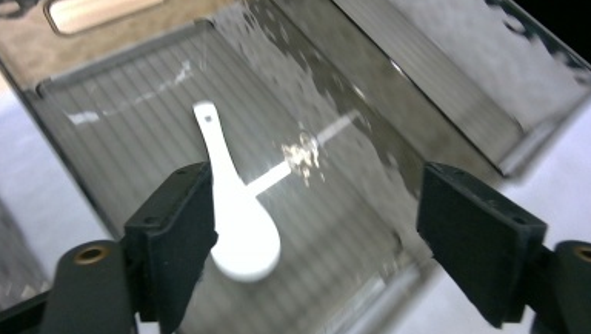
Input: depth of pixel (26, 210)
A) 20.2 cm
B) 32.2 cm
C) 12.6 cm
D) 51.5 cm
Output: A
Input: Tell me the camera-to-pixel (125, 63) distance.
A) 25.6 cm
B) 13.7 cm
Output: A
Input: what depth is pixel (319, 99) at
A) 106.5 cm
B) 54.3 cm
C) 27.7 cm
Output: C
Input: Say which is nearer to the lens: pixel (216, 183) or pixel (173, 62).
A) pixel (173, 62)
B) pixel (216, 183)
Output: B
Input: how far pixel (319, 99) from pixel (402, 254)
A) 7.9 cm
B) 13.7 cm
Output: B
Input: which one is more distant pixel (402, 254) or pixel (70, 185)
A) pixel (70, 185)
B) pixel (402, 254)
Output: B
